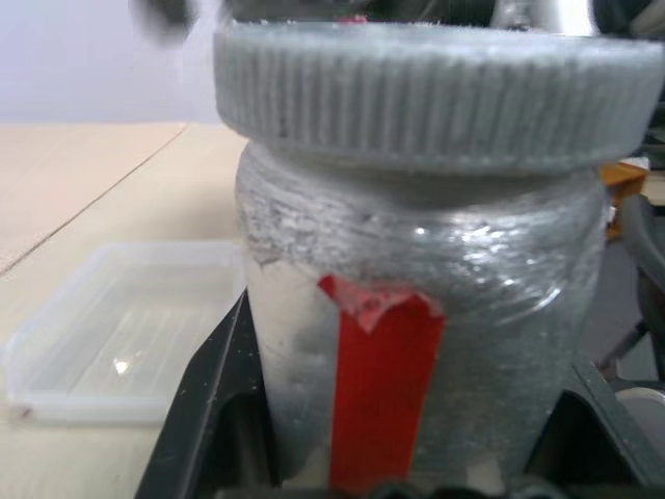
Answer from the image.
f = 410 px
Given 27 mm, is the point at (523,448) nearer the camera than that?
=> no
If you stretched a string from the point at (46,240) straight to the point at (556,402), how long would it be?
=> approx. 398 mm
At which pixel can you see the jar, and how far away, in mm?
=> (416,311), 56 mm
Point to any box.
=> (125,322)
